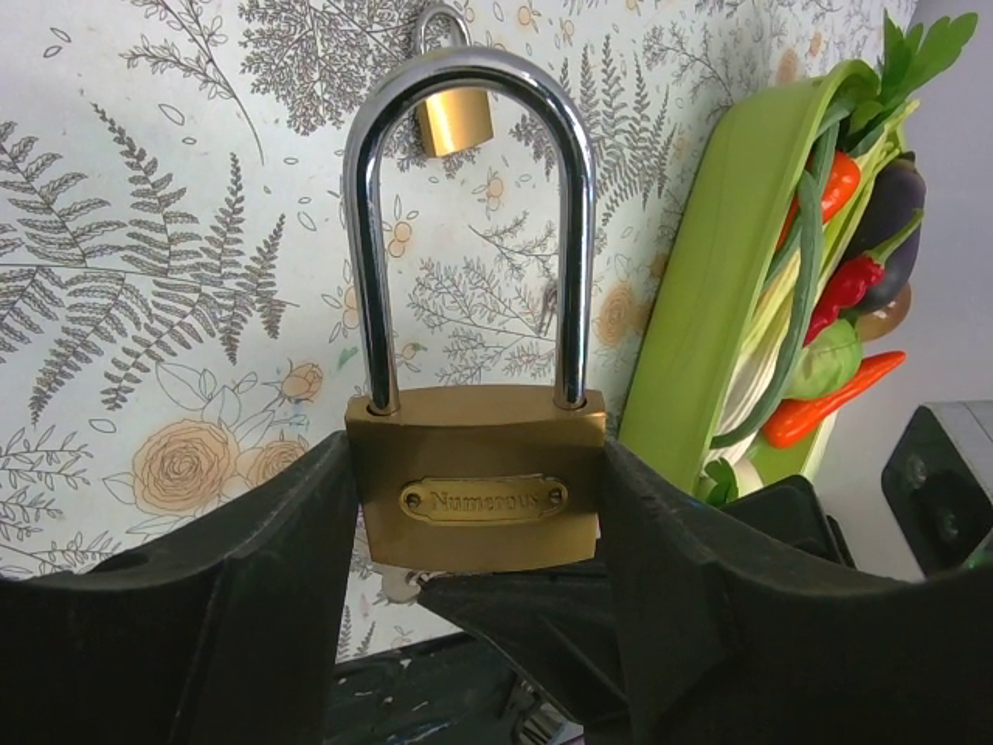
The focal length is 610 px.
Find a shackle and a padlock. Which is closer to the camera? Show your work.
Shackle: pixel (498, 70), depth ≈ 9.9 cm
Padlock: pixel (477, 477), depth ≈ 13.6 cm
Comparison: 9.9 < 13.6
Answer: shackle
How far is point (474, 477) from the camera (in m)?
0.136
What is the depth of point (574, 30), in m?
0.312
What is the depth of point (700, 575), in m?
0.076
